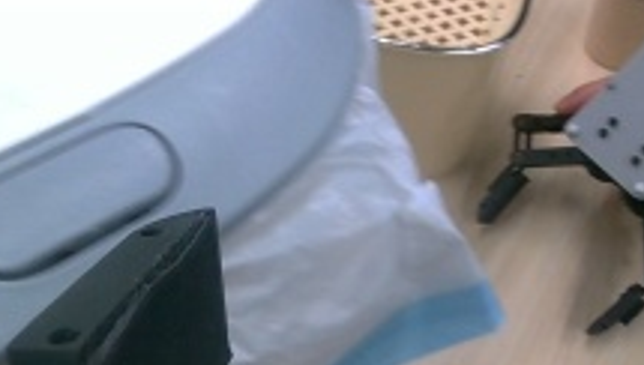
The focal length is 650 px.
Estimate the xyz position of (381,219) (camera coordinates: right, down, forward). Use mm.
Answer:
(15, 9, 158)

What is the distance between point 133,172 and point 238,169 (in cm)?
2.1

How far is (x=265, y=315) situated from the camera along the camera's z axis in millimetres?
148

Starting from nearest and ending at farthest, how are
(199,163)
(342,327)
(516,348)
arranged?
(199,163) < (342,327) < (516,348)

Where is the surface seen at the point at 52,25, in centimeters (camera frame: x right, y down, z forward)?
(-6.1, -3.6, 15.8)

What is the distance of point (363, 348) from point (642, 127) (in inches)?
7.80

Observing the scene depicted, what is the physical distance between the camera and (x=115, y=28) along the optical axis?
0.159 m

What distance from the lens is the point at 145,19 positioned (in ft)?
0.527

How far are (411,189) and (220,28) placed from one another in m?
0.060

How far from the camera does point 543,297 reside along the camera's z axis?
387 mm

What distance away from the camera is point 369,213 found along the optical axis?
15.9cm

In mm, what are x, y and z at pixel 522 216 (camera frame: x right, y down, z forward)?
(134, 23, 420)

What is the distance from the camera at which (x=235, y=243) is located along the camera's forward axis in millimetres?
142

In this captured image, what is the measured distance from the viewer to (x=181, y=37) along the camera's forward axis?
15.8 centimetres

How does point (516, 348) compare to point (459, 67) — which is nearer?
point (459, 67)

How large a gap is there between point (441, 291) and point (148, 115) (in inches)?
3.47

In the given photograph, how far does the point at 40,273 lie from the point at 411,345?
0.104 meters

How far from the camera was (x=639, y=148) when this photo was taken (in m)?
0.298

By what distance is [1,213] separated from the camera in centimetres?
13.2

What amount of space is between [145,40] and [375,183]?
2.50 inches

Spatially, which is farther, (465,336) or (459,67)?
(459,67)

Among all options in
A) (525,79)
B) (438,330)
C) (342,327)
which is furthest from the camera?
(525,79)
